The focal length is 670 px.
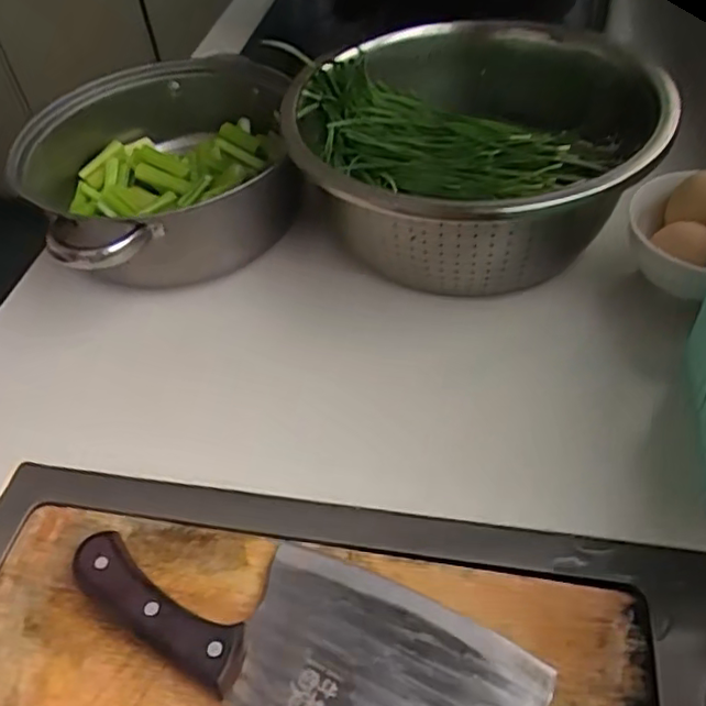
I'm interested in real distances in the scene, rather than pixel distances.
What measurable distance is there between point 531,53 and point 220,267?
1.044 ft

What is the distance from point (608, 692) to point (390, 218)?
0.915 ft

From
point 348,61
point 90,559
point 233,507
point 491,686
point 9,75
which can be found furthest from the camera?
point 9,75

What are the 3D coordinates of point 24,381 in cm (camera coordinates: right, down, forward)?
(-32.6, 2.8, 66.5)

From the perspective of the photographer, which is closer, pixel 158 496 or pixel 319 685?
pixel 319 685

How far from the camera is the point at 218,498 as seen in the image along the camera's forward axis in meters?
0.40

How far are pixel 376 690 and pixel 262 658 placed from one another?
58 millimetres

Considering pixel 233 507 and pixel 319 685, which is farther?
pixel 233 507

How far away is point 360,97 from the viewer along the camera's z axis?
1.829 feet

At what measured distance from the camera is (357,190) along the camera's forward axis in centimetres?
42.2

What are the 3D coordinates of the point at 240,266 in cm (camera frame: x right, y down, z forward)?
(-9.0, -6.9, 53.5)

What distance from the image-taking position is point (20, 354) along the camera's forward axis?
0.65 m

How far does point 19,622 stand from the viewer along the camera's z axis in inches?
14.49

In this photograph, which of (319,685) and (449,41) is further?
(449,41)

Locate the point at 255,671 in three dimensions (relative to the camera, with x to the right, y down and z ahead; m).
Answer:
(-0.048, 0.156, 0.328)

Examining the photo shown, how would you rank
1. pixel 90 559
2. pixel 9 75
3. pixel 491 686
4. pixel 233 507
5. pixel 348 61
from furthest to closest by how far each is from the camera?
pixel 9 75, pixel 348 61, pixel 233 507, pixel 90 559, pixel 491 686

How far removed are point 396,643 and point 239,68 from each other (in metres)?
0.49

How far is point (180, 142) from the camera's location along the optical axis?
631 mm

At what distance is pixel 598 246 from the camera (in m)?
0.50

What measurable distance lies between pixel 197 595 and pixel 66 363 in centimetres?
35.7

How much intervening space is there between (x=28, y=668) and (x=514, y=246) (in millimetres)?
370

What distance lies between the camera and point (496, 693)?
1.053 feet

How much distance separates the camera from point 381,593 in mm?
354
